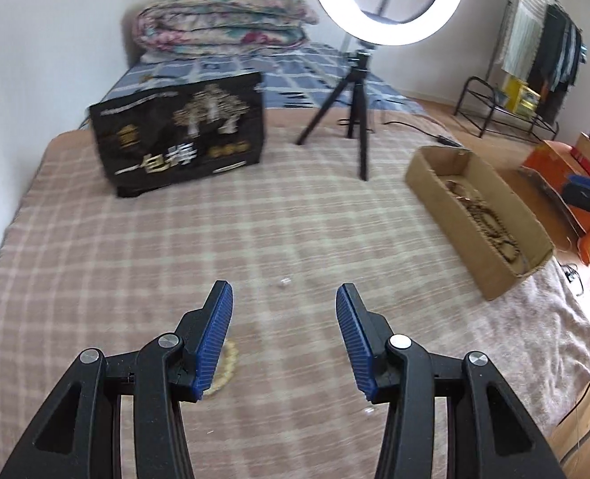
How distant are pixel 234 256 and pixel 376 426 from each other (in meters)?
0.23

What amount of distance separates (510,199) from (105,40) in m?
1.14

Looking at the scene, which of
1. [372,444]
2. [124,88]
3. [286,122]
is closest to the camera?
[372,444]

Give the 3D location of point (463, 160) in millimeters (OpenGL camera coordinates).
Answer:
(327, 146, -442)

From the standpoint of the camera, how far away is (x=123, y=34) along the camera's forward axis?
663mm

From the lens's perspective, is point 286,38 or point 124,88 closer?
point 124,88

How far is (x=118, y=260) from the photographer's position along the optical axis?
268 millimetres

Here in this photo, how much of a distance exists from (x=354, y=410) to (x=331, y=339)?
0.247 ft

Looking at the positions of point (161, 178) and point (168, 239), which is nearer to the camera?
point (168, 239)

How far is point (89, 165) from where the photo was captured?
36.4 cm

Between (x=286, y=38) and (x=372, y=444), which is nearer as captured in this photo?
(x=372, y=444)

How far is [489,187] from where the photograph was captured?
41.3 cm

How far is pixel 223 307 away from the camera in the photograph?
0.361ft

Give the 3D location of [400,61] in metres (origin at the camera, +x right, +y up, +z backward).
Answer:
(0.761, 1.233, -1.529)

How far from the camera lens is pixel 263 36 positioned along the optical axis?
881 mm

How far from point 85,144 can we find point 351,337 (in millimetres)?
567

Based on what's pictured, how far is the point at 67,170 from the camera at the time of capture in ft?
1.14

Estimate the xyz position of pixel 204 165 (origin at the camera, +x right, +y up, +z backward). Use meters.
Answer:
(-0.127, 0.103, -0.363)

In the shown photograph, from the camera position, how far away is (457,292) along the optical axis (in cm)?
30.2

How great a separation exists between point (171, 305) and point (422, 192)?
0.38 m

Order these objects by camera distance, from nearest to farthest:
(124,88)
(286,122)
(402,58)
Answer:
(286,122) < (124,88) < (402,58)

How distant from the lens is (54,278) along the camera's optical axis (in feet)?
0.76

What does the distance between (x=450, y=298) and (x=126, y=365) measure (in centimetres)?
33.5
